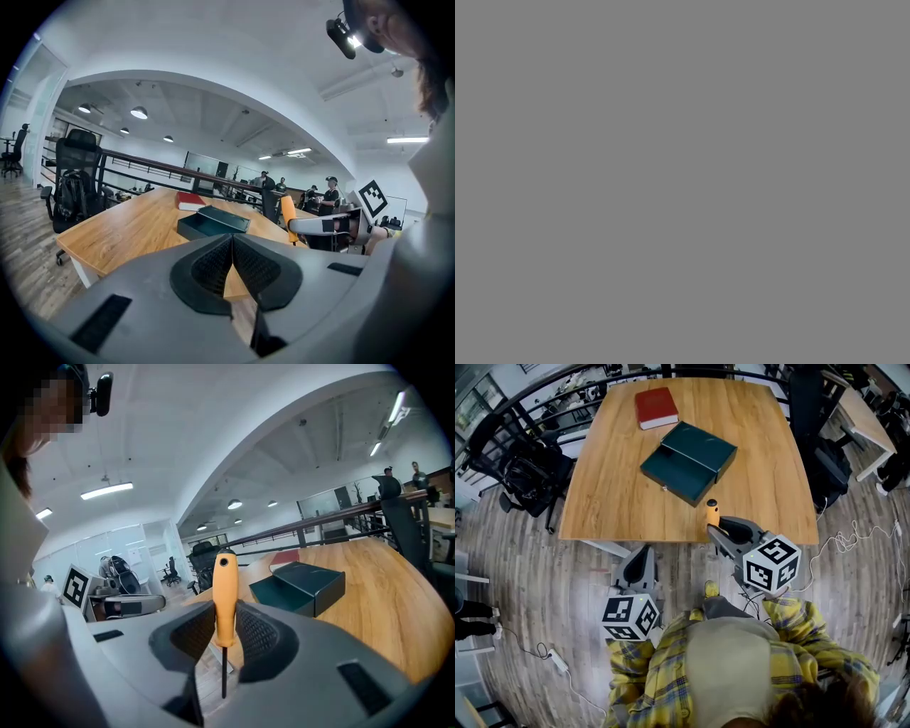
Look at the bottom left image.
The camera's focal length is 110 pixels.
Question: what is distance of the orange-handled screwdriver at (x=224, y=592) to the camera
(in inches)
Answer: 4.1 inches

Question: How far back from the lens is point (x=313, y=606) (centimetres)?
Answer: 21.5 centimetres

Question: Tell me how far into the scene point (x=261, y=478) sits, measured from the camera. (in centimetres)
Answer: 413.7 centimetres

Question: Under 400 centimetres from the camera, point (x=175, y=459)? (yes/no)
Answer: Yes

